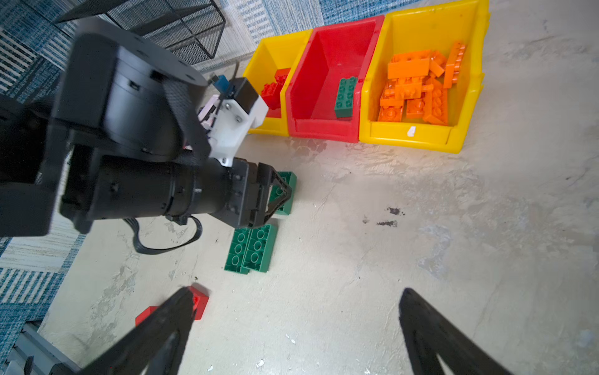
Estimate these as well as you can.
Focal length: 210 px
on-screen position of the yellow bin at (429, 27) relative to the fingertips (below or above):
Above.
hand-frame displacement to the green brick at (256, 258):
Left by 2.2 inches; down by 5.7 inches; forward by 6.8 inches.
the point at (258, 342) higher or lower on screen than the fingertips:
Lower.
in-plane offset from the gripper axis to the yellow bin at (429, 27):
Right by 7.6 inches; up by 5.5 inches.
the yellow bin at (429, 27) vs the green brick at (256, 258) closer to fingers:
The green brick.
